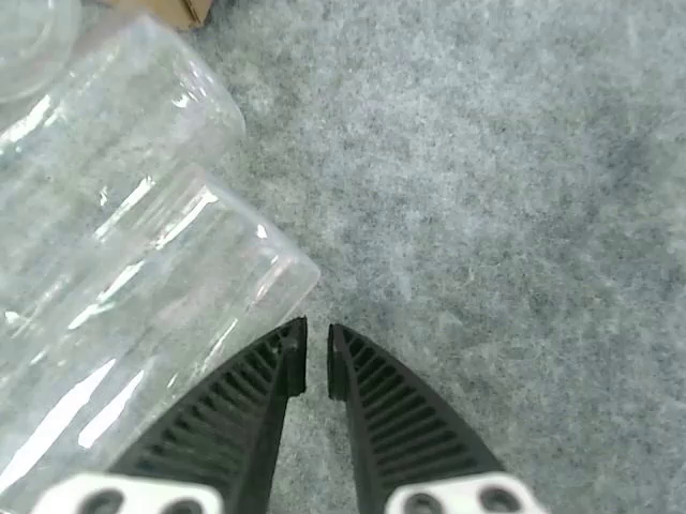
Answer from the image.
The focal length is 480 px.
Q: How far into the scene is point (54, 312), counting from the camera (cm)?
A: 13.4
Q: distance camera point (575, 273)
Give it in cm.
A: 14.0
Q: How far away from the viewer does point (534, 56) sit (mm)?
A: 151
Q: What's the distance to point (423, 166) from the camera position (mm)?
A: 144
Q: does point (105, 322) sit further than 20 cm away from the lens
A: No.
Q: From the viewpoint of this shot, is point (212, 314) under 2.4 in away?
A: No.
